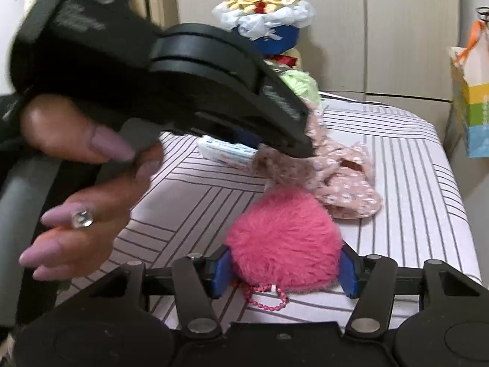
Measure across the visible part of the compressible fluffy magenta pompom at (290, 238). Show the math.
Physical size ~ 5.4 cm
Opposite edges: (229, 229), (341, 246)
Apparent size = sqrt((341 - 229)**2 + (246 - 229)**2) = 113 px
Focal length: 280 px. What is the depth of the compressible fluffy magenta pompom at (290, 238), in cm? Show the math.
Distance = focal length * physical size / apparent size = 280 * 5.4 / 113 = 13.4 cm
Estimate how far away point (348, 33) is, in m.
0.840
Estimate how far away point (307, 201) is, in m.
0.139
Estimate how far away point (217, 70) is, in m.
0.080
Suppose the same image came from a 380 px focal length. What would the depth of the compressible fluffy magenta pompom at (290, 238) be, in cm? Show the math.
Distance = focal length * physical size / apparent size = 380 * 5.4 / 113 = 18.2 cm
